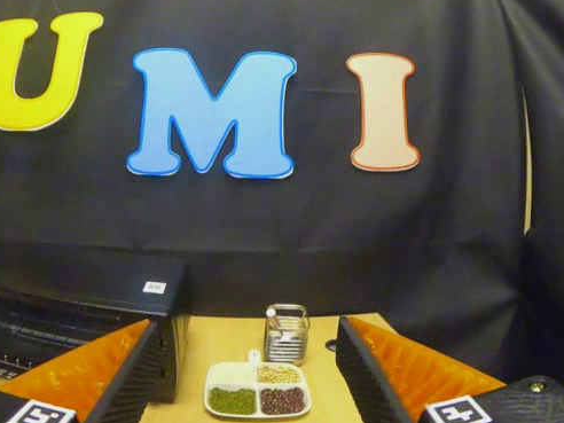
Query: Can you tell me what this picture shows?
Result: Two orange-padded gripper fingers reach toward a table with a divided dish of beans or grains and a clear glass container, beneath big colourful letters on a dark cloth.
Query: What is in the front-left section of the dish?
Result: Small green beans or seeds
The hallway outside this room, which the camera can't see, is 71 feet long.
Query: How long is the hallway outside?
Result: 71 feet
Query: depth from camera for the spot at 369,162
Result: 77.9 centimeters
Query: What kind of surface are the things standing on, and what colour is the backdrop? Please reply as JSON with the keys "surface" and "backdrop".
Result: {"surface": "light wooden tabletop", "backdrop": "black"}
